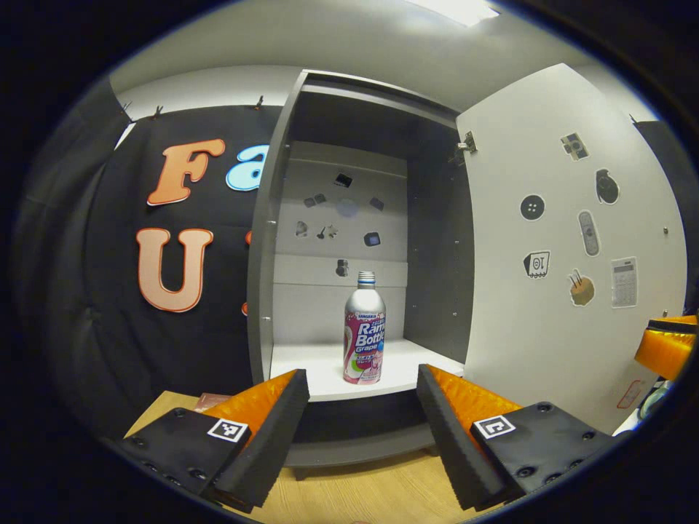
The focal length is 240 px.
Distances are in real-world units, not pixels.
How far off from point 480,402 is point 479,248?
0.338 meters

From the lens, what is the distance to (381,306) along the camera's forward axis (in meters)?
0.335

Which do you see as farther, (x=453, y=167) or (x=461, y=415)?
(x=453, y=167)

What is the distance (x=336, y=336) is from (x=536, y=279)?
479mm

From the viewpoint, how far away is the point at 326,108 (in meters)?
0.380

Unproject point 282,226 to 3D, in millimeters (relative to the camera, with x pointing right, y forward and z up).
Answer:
(-166, 563, 99)

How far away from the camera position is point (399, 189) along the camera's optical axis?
65.8cm

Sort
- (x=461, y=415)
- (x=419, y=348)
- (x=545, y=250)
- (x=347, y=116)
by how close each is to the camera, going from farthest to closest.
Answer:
(x=419, y=348) → (x=347, y=116) → (x=545, y=250) → (x=461, y=415)

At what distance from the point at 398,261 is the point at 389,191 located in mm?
234

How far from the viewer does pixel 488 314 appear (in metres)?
0.324

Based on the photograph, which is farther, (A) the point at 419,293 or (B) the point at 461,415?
(A) the point at 419,293

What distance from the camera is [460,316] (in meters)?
0.414

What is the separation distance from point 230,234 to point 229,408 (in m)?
0.688

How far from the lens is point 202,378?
59.1 cm

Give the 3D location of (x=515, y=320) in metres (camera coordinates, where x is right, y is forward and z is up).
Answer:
(0.237, 0.269, -0.096)

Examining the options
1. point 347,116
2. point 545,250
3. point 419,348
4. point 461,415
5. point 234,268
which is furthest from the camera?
point 234,268

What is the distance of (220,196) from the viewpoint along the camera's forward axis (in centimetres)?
67.1

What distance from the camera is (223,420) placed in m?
0.069

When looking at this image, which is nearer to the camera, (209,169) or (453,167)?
(453,167)

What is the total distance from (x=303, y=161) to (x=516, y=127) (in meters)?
0.527

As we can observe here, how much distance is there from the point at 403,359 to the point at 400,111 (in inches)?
22.76

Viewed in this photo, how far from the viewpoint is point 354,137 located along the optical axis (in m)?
0.543

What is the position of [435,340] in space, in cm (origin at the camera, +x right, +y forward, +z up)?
(19.1, 48.1, -20.3)
